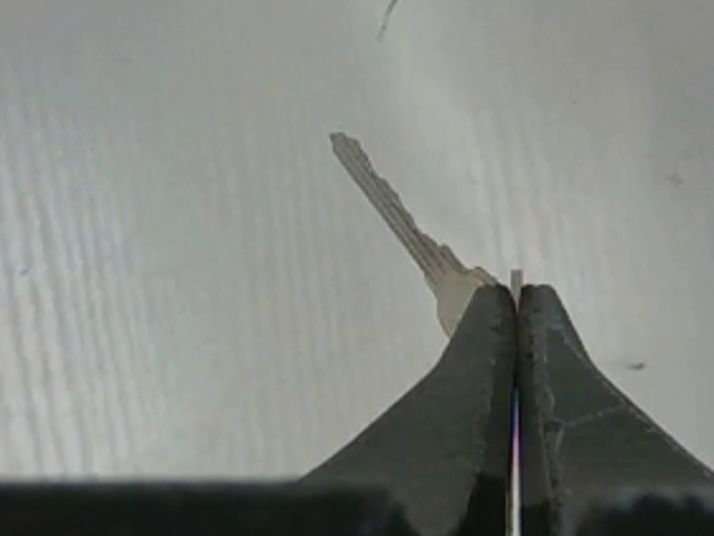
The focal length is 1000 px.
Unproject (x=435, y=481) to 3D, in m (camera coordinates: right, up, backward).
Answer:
(0.006, -0.017, -0.080)

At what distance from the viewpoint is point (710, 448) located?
10.26 inches

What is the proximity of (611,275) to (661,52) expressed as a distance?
0.059m

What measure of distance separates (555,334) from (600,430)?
0.100 feet

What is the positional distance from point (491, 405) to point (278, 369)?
16.1 cm

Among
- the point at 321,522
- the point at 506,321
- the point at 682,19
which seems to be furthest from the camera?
the point at 682,19

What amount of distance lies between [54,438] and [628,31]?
0.171 m

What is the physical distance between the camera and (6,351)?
25.2 centimetres

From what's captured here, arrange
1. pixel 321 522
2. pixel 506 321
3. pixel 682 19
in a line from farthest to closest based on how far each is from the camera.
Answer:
pixel 682 19
pixel 506 321
pixel 321 522

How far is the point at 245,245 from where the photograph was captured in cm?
24.7

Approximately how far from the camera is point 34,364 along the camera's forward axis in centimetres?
25.3

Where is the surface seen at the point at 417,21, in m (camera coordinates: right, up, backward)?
(0.015, 0.059, -0.236)

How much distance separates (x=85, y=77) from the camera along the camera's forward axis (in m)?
0.239

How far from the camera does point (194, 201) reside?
0.245 meters

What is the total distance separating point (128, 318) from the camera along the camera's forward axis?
0.824 ft

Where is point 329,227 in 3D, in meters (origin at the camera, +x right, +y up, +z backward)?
(-0.006, 0.010, -0.247)

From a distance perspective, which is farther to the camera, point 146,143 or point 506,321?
point 146,143

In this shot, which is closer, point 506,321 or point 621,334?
point 506,321

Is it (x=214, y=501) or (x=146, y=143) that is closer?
(x=214, y=501)

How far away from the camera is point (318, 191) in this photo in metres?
0.245

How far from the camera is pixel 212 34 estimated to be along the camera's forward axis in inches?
9.33

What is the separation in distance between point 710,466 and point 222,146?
6.01 inches

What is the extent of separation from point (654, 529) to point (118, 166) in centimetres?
22.3
